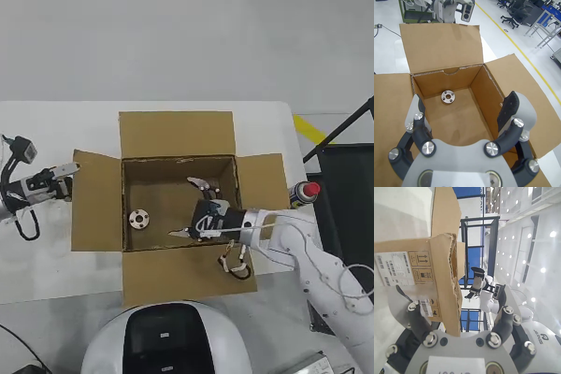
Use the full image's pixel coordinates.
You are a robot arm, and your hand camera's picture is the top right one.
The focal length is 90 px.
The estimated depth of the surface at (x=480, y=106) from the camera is 394 millimeters.
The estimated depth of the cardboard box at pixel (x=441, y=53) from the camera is 239 millimeters.
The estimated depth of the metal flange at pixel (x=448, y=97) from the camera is 369 millimeters.
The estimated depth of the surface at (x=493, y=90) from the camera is 286 millimeters.
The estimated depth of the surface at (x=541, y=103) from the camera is 253 millimeters.
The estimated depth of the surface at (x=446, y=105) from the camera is 355 millimeters.
